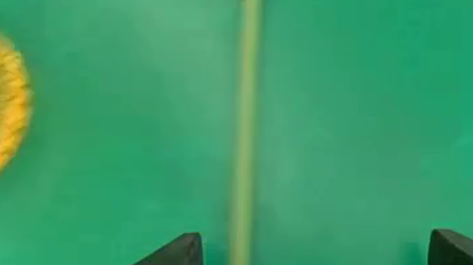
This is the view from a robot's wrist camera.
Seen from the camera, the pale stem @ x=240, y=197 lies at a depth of twelve centimetres.
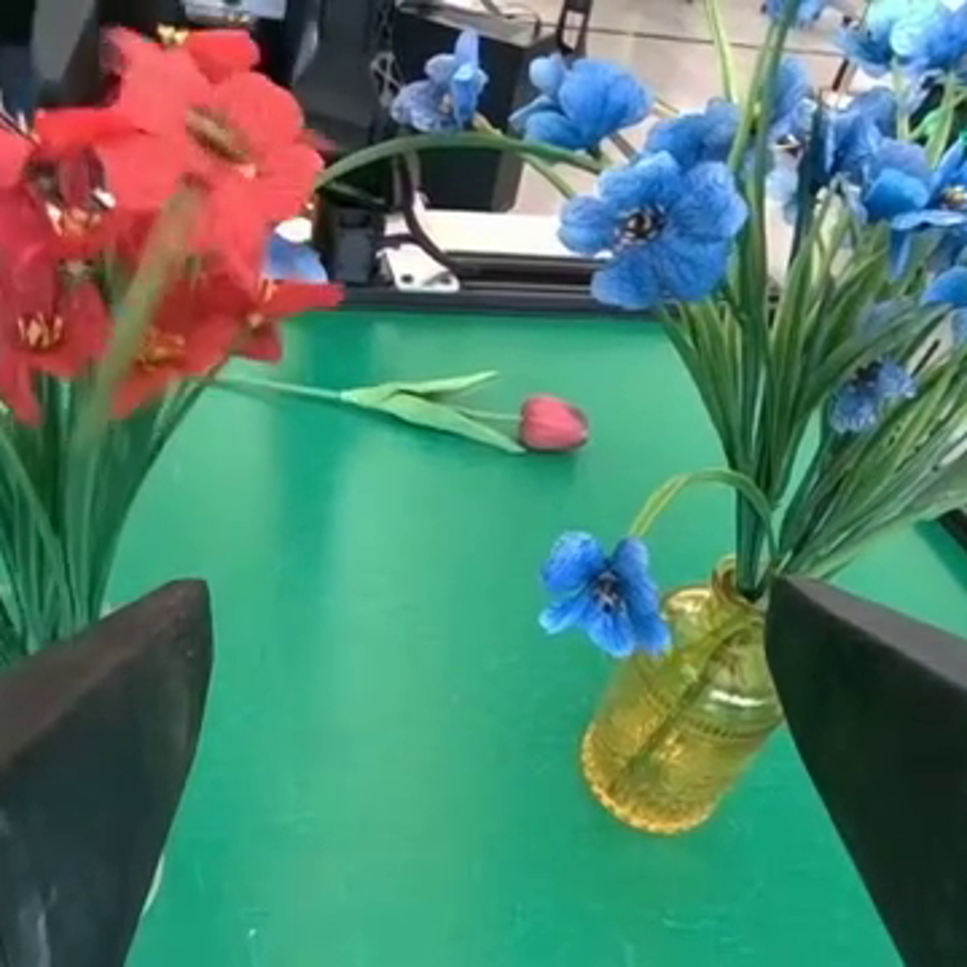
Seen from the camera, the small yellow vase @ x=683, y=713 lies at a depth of thirty-two centimetres.
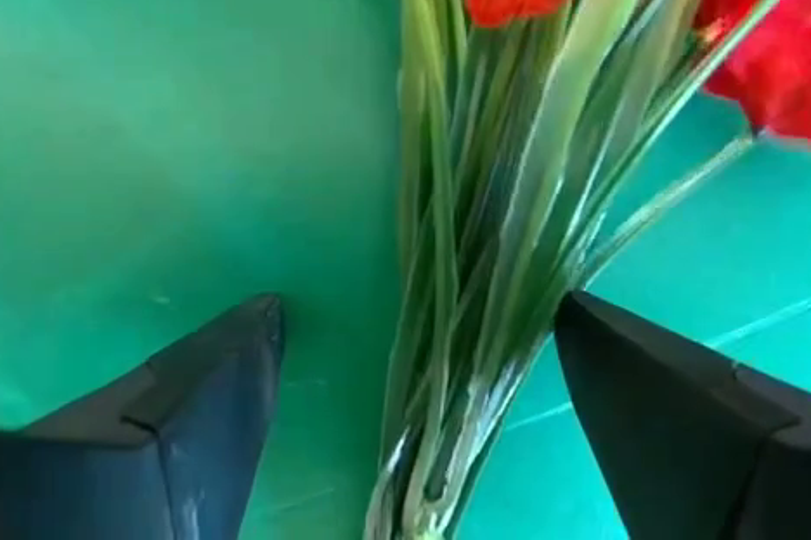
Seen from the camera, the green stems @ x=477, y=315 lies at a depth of ten centimetres.
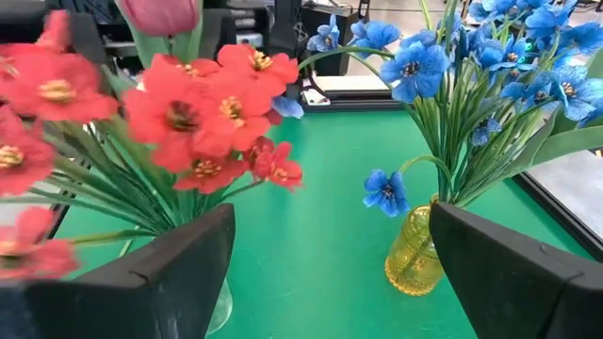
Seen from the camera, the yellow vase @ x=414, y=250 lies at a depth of thirty-two centimetres.
